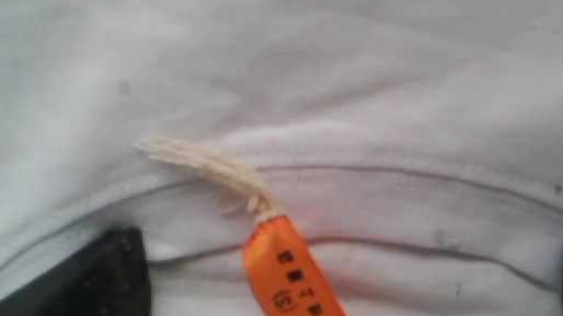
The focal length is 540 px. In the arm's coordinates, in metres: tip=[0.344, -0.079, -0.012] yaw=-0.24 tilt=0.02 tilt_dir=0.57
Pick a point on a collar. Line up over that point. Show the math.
Collar: at (439, 201)
Spot straight below the gripper: (355, 256)
Gap right in the image ≈ 0.018 m
Gap up in the image ≈ 0.014 m
Image right, in the arm's axes = (cos(yaw), sin(yaw)) = (cos(-0.24), sin(-0.24)) = (0.971, -0.238)
Image up, in the arm's axes = (-sin(yaw), cos(yaw)) = (0.238, 0.971)
Move = gap right × image right + gap up × image up = 0.018 × (0.971, -0.238) + 0.014 × (0.238, 0.971) = (0.021, 0.009) m
Target = tip + move = (0.344, -0.079) + (0.021, 0.009) = (0.365, -0.070) m
Distance to move = √(0.021² + 0.009²) = 0.023 m
Already lined up (within 0.02 m)? 0.023 ≥ 0.02, so no
